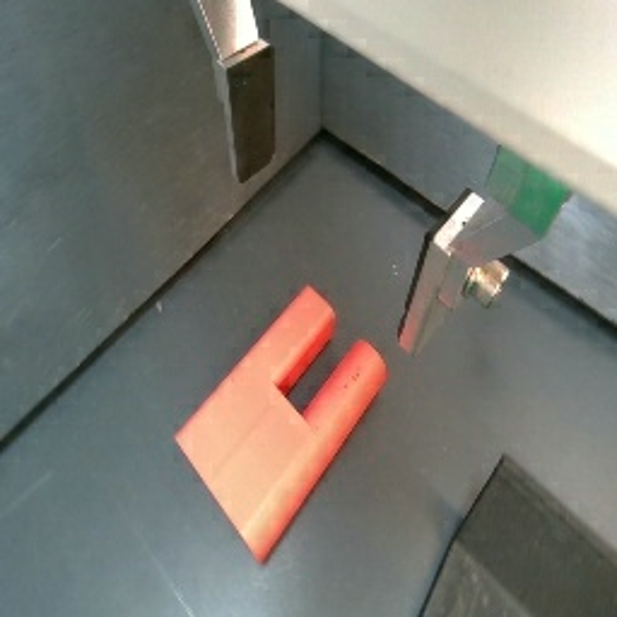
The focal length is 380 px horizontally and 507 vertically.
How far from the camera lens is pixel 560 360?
0.235m

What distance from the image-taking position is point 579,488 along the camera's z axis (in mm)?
202

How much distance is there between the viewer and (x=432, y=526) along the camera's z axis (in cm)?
19.4

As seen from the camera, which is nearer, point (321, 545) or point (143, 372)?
point (321, 545)

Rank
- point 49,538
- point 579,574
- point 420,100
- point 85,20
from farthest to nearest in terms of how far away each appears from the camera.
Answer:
point 420,100
point 85,20
point 49,538
point 579,574

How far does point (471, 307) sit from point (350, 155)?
0.138 metres

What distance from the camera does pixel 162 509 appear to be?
0.198 meters

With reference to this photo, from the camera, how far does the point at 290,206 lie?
11.60 inches

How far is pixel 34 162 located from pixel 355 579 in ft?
0.787

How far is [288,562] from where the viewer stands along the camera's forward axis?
18.7cm

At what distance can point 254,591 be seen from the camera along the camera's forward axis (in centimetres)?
18.1

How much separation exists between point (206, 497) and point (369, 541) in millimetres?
87

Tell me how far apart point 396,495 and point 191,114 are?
223mm

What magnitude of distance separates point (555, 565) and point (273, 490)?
127mm

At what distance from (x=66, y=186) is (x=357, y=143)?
0.209 meters

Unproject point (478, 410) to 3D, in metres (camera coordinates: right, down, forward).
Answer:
(0.104, 0.044, 0.221)

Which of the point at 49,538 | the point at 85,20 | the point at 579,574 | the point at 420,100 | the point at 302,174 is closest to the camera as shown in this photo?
the point at 579,574

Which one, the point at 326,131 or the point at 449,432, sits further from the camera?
the point at 326,131

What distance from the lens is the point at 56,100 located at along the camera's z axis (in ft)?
0.703

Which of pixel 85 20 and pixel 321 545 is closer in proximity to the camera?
pixel 321 545

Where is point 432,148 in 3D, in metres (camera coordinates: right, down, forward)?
(0.098, -0.091, 0.280)

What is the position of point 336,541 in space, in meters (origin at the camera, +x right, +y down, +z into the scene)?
(0.018, 0.088, 0.191)

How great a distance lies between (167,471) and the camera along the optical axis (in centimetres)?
20.7
